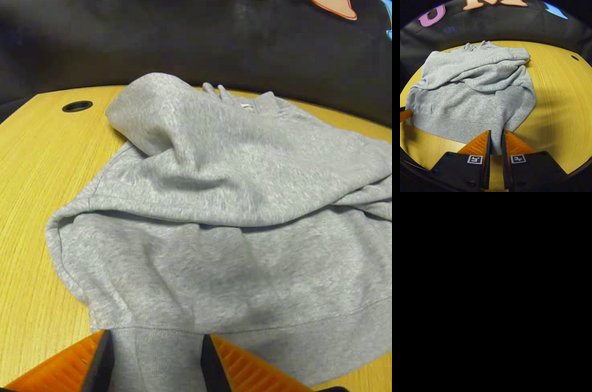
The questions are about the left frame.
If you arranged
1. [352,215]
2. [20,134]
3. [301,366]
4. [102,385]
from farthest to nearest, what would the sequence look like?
1. [20,134]
2. [352,215]
3. [301,366]
4. [102,385]

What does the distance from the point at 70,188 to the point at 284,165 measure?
204 mm

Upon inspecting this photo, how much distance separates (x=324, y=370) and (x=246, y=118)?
0.262 metres

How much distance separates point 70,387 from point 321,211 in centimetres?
23.0

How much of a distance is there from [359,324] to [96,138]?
0.343 m

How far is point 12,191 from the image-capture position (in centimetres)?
21.3

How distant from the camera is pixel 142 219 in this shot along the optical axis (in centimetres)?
18.5

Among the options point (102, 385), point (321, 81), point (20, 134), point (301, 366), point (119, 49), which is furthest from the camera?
point (321, 81)

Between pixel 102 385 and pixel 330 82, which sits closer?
pixel 102 385

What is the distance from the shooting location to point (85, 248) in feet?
0.515

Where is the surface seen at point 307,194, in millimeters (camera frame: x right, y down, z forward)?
(96, -4, 208)

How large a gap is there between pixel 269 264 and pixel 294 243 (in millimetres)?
32

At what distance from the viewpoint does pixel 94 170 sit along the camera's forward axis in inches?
9.62

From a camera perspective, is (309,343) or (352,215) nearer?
(309,343)

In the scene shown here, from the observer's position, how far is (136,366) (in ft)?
0.350

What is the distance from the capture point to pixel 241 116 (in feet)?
0.851

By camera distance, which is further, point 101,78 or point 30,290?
point 101,78

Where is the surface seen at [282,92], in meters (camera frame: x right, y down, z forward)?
(0.195, -0.263, 0.507)

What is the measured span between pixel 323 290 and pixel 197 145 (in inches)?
6.27

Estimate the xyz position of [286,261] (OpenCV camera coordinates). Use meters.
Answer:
(0.067, 0.051, 0.174)

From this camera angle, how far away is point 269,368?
0.291ft

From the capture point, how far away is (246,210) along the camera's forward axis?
7.33 inches

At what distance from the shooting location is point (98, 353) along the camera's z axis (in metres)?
0.093
